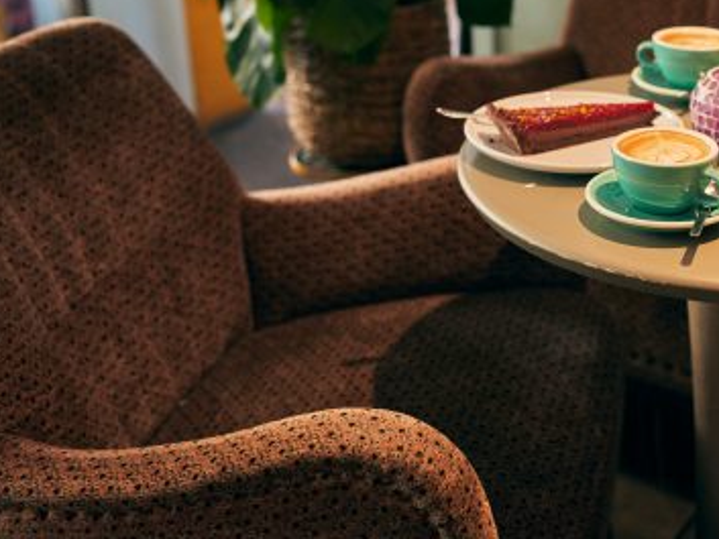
The distance of the wicker planter basket at column 359, row 92 from the white plate at column 563, row 155 is about 1.05 m.
The picture puts the white plate at column 563, row 155 at a depth of 1.53 m.
The depth of the surface at column 408, row 354 is 1.58 m.
From where the picture was taken, the surface at column 186, row 356 is about 1.57 m away.
The segment joining the slice of cake at column 567, row 123 and the surface at column 23, row 409 has a length of 0.55 m.
